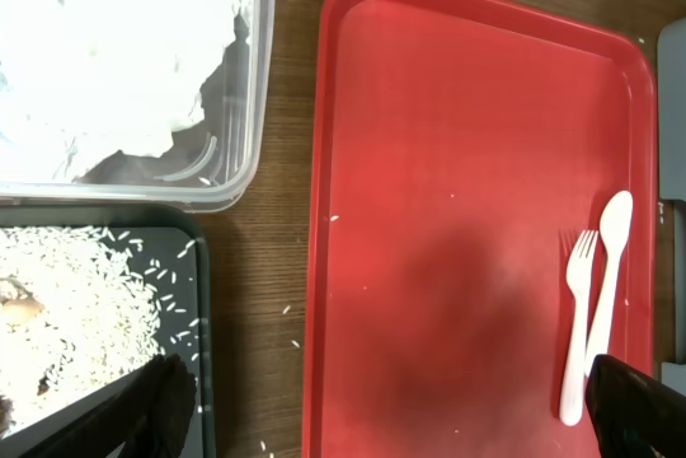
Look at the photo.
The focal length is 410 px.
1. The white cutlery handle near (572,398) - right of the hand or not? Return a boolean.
true
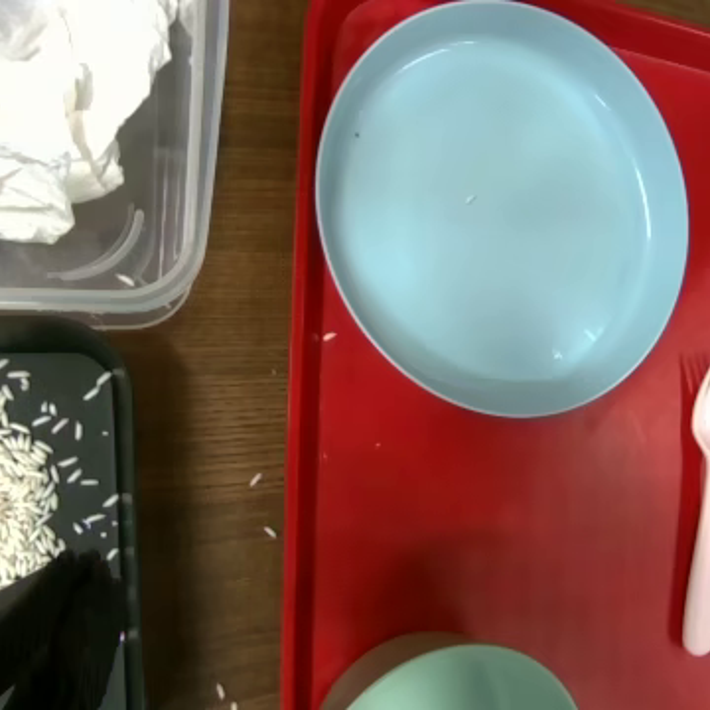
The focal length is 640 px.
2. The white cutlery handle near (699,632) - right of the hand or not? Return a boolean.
true
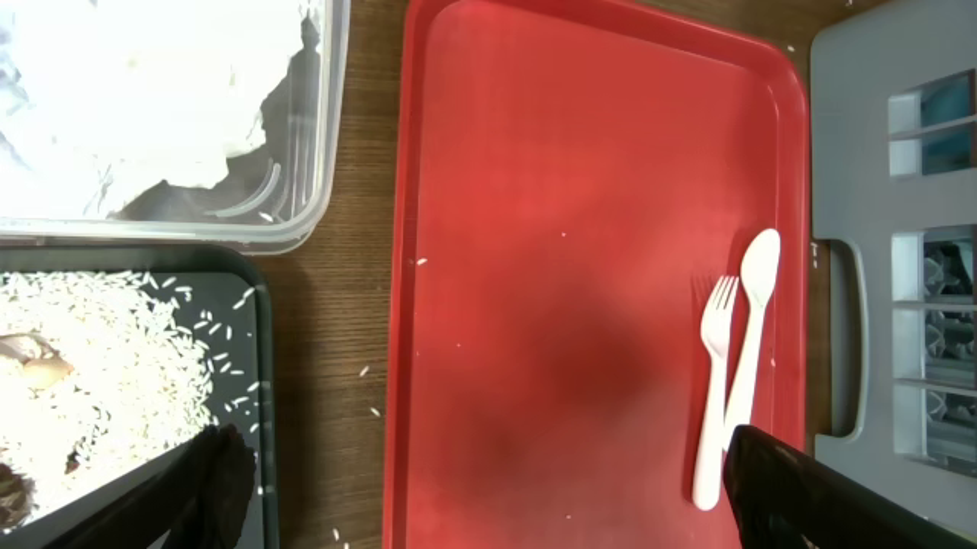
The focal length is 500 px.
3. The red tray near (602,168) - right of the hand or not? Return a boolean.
true
